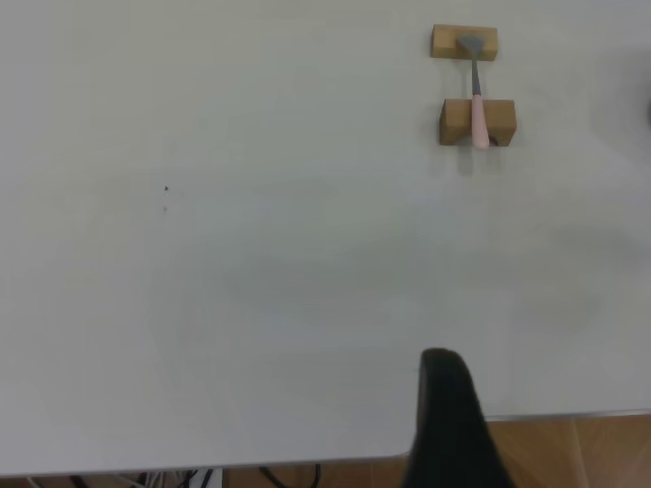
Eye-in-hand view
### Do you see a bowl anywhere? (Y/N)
N

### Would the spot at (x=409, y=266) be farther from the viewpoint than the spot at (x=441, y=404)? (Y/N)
Y

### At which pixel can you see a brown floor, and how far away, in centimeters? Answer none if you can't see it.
(x=569, y=453), 123.5 cm

